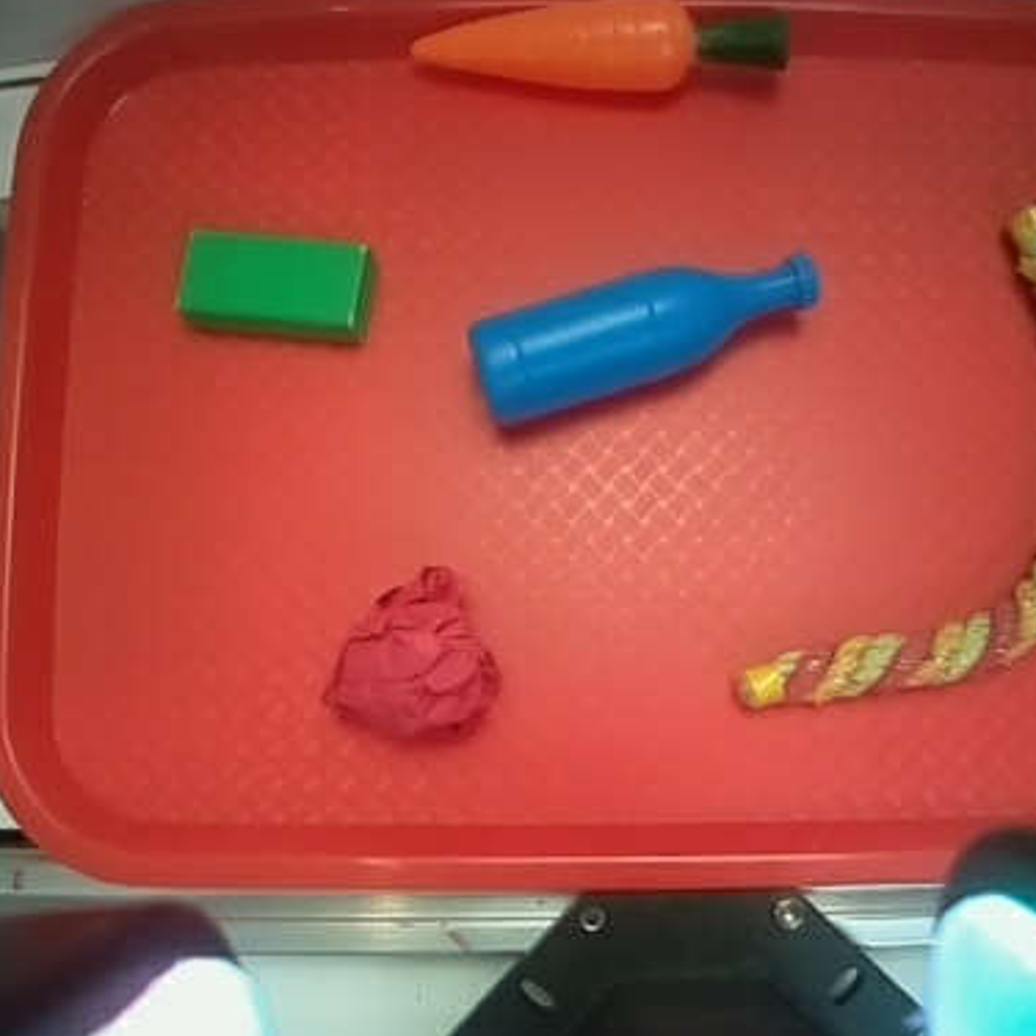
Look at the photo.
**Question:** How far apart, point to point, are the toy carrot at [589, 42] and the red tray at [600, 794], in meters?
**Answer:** 0.242 m

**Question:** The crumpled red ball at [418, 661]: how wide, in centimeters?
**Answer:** 4.7 cm

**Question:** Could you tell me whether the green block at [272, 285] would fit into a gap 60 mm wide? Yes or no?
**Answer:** yes

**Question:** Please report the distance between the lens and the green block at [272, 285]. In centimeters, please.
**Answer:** 28.3 cm

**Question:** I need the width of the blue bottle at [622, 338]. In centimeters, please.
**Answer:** 3.1 cm

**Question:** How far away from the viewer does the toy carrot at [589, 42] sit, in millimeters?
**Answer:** 286 mm

